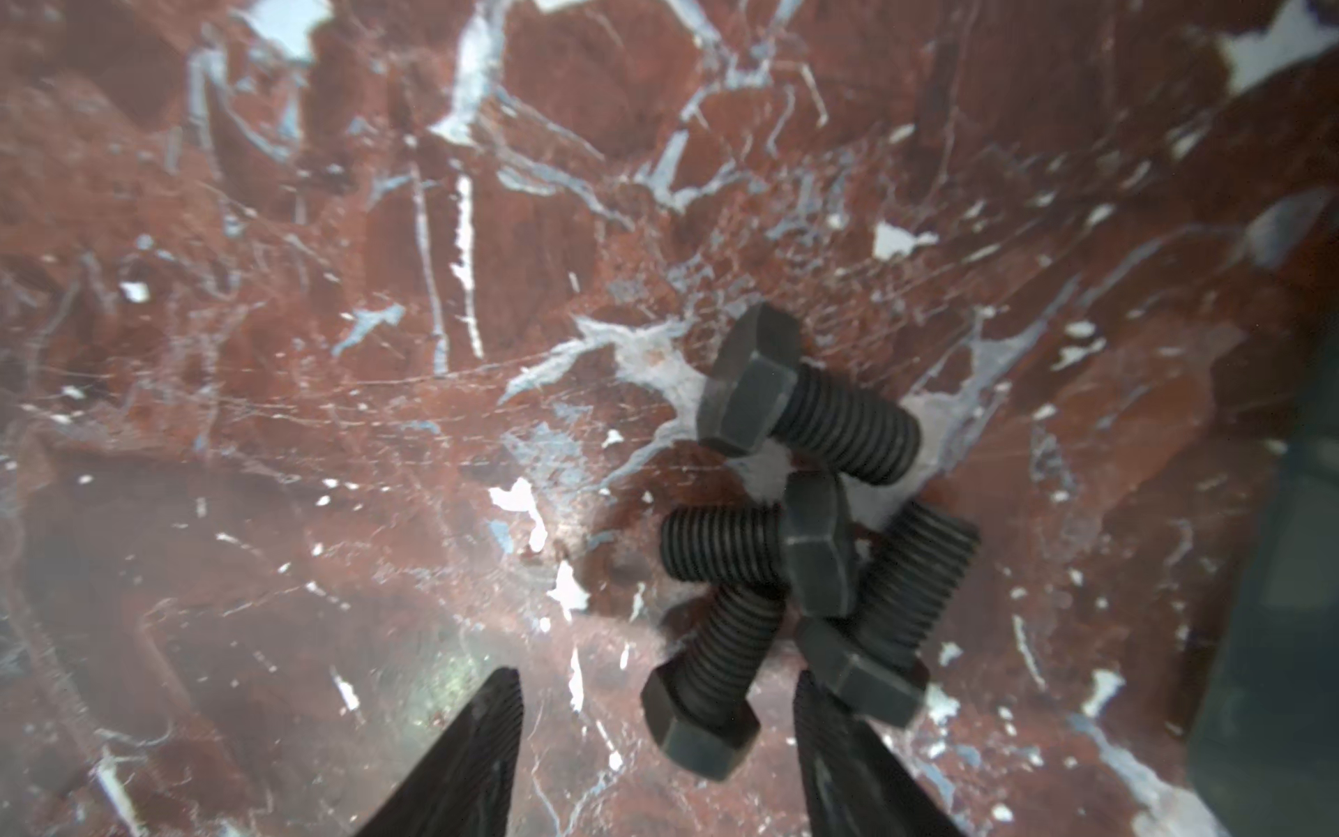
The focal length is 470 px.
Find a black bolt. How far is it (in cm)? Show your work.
Pixel: (783, 545)
Opposite edges: (660, 544), (853, 544)
Span in the image = 853 - 660 = 193 px
Real span ≈ 3.4 cm
Depth = focal length * real span / span in the image = 470 * 3.4 / 193 = 8.3 cm
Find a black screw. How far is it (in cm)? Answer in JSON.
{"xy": [699, 713], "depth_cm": 9.0}
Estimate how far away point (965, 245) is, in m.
0.076
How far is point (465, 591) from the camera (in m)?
0.118
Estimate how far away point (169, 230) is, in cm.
10.9
